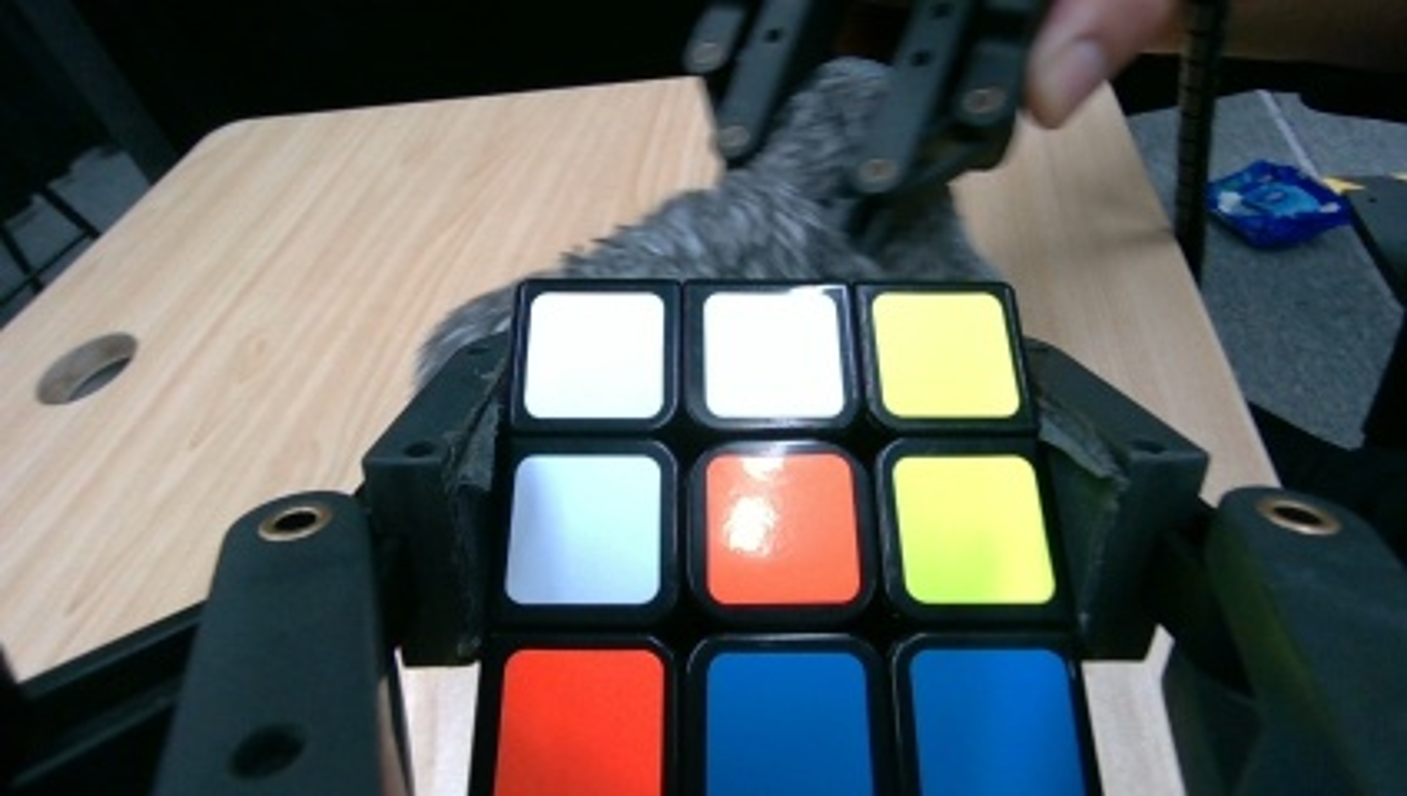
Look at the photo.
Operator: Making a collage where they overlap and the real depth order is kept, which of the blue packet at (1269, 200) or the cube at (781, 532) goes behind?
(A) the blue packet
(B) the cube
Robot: A
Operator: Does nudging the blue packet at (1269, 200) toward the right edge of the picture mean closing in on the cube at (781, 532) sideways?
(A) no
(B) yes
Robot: A
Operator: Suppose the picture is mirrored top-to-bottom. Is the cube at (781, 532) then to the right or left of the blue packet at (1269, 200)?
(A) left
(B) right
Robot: A
